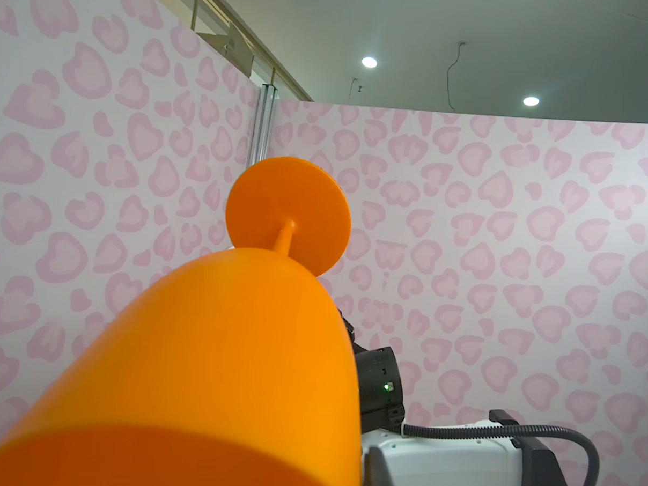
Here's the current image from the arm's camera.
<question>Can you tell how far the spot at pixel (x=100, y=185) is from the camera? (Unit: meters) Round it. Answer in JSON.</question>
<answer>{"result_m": 0.63}</answer>
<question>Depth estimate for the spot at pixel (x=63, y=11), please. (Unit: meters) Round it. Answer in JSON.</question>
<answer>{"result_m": 0.55}</answer>
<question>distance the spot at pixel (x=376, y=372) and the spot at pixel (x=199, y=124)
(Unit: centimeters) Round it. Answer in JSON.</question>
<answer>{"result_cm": 65}</answer>
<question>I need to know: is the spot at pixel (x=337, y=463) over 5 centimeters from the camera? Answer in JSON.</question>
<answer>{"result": true}</answer>
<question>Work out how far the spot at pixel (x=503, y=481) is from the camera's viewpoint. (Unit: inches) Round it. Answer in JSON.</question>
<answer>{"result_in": 13}</answer>
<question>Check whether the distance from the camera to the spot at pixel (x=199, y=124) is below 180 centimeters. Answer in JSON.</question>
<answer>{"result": true}</answer>
